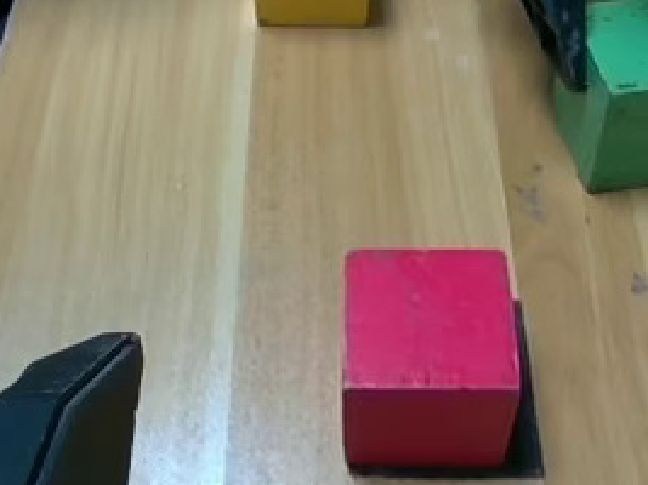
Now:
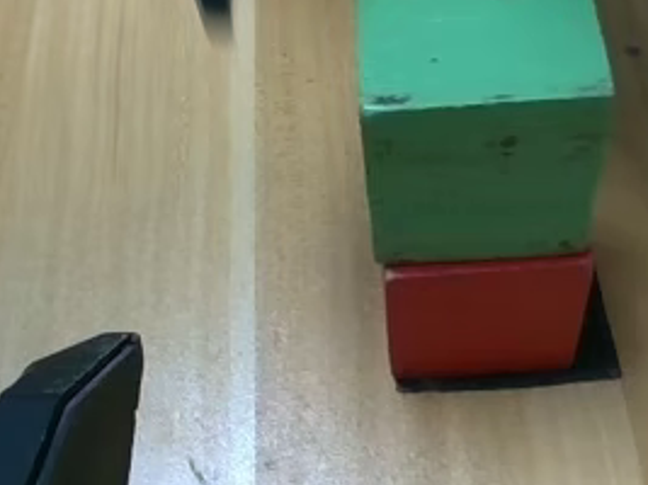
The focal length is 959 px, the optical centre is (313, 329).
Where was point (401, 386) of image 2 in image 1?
[352, 470]
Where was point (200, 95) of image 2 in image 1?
[195, 185]
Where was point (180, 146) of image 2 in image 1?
[174, 232]
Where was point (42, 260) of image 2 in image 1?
[43, 328]
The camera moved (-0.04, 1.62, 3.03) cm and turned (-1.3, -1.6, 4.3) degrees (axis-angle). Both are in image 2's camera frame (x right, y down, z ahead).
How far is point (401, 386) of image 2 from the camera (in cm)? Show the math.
Match in image 1: (352, 470)
Lens distortion: small
Without the rotation = (352, 470) rotated by (1.3, 1.6, -4.3) degrees = (388, 444)
Disparity in y = 444 - 386 = 58 px
Pixels from centre = 444 - 329 = 115 px
Depth = (focal length * move down - pixels from centre * move ahead) / disparity = (959 * 1.62 - 115 * 3.03) / 58 = (1553.58 - 348.45) / 58 = 1205.13 / 58 = 20.8 cm
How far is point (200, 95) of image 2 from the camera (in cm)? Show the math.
Match in image 1: (195, 185)
Lens distortion: small
Without the rotation = (195, 185) rotated by (1.3, 1.6, -4.3) degrees = (210, 171)
Disparity in y = 171 - 95 = 76 px
Pixels from centre = 171 - 329 = -158 px
Depth = (focal length * move down - pixels from centre * move ahead) / disparity = (959 * 1.62 - (-158) * 3.03) / 76 = (1553.58 - (-478.74)) / 76 = 2032.32 / 76 = 26.7 cm
